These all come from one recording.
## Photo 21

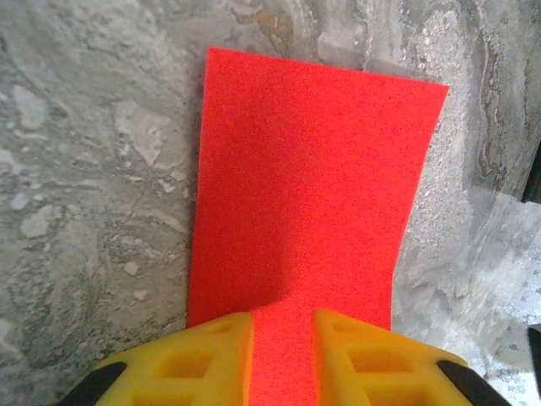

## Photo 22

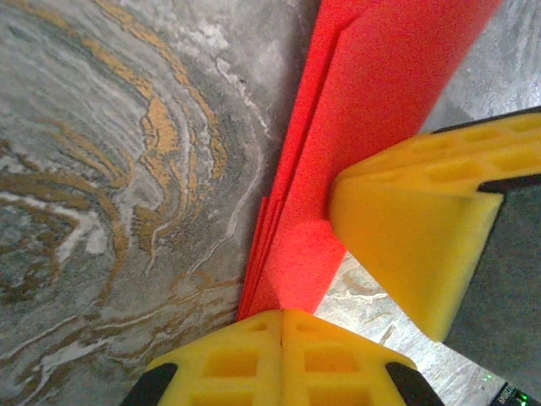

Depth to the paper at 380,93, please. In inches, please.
3.6 inches

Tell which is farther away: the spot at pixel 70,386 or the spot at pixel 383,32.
The spot at pixel 383,32

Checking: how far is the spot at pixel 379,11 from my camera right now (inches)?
3.2 inches

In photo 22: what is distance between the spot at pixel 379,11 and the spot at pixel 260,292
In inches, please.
3.0 inches

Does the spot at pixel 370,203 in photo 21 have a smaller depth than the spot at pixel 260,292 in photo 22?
No

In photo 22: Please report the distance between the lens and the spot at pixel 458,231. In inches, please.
2.4 inches

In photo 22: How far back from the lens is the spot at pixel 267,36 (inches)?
2.7 inches

